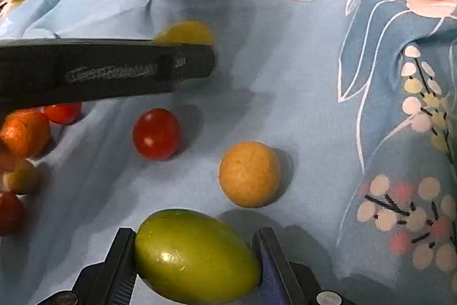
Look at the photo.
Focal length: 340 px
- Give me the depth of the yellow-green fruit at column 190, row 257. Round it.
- 10 cm.
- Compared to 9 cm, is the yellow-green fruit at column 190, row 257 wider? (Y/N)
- N.
